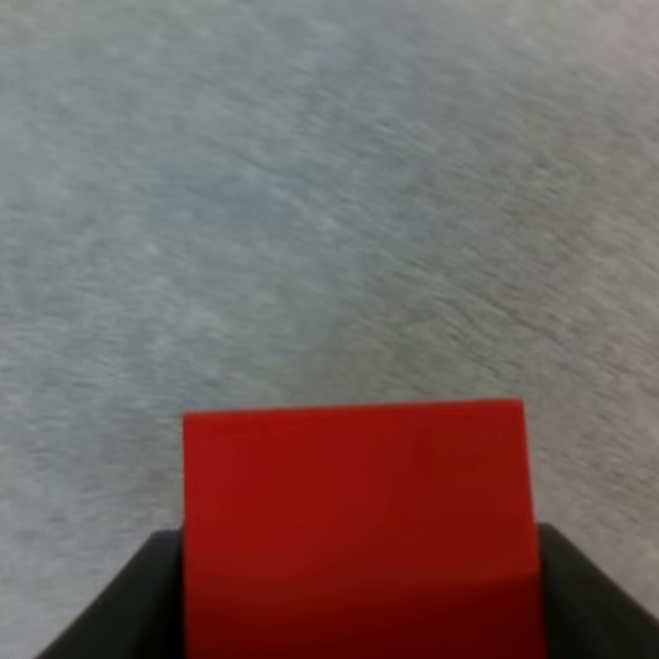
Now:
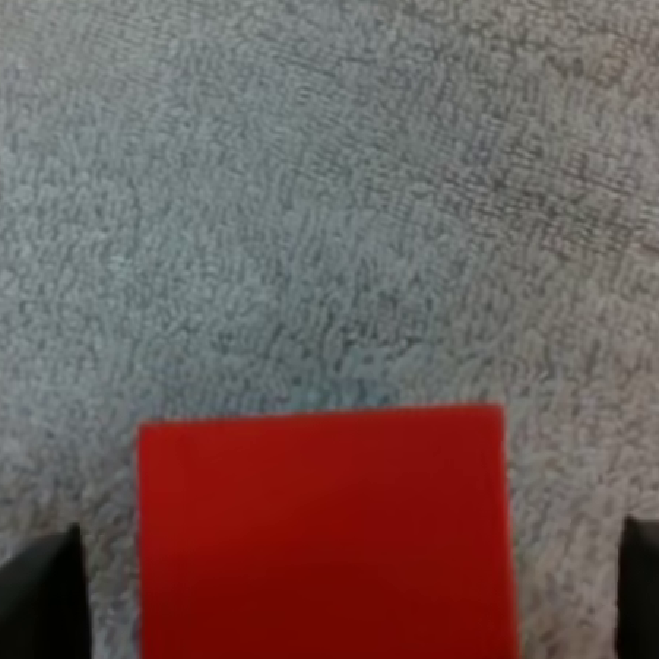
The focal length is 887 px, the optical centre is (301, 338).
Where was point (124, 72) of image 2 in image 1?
[352, 348]
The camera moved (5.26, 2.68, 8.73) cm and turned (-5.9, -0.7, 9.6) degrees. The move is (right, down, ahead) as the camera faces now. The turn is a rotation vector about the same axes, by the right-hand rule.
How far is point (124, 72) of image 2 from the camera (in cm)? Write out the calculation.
Same point in image 1: (352, 348)
Lens distortion: small
Corrected for the turn = (352, 348) rotated by (5.9, 0.7, -9.6) degrees = (356, 247)
Shift in x = 356 − 124 = 232 px
Pixels from centre = 356 − 301 = 55 px
Depth = (focal length × move right − pixels from centre × move ahead) ÷ shift = (887 × 5.26 − 55 × 8.73) ÷ 232 = (4665.62 − 480.15) ÷ 232 = 4185.47 ÷ 232 = 18.0 cm
